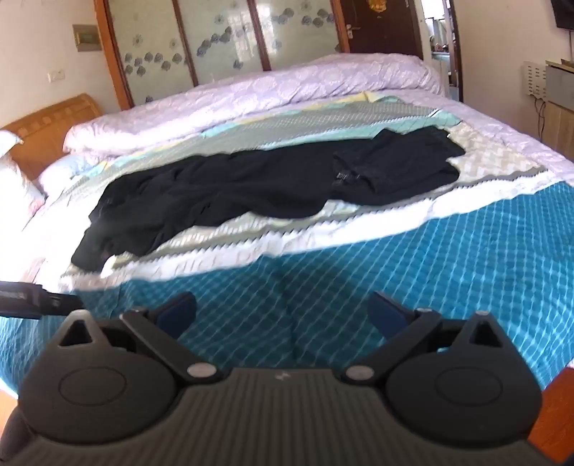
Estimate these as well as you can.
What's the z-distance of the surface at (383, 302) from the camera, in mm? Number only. 106
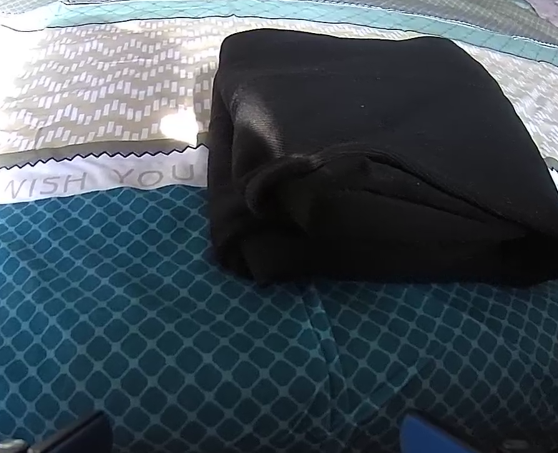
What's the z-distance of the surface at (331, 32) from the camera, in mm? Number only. 522
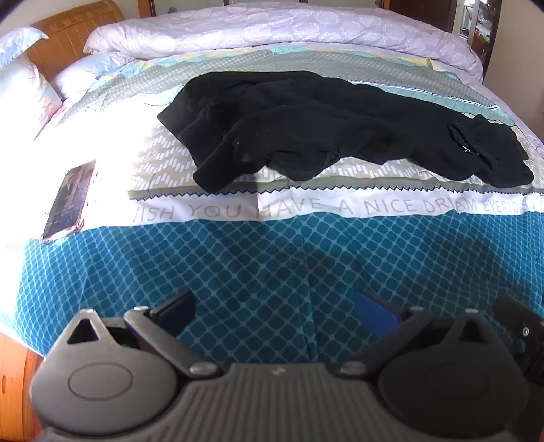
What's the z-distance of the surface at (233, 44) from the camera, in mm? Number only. 763
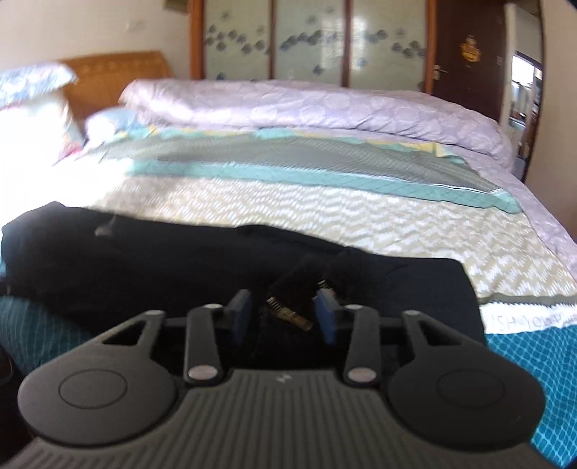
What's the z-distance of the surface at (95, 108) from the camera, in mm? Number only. 1092
